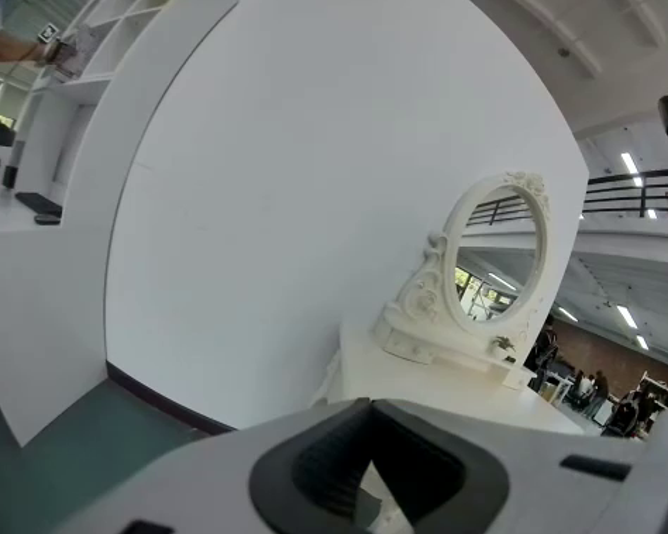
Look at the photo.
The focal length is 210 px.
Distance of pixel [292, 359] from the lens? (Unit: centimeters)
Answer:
72.1 cm
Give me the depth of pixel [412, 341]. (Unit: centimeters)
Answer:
56.6 cm
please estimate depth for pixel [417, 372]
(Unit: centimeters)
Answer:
50.7 cm
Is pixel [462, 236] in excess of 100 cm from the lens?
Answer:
no
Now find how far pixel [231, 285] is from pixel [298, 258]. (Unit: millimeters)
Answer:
246 mm
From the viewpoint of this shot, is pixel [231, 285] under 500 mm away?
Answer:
no
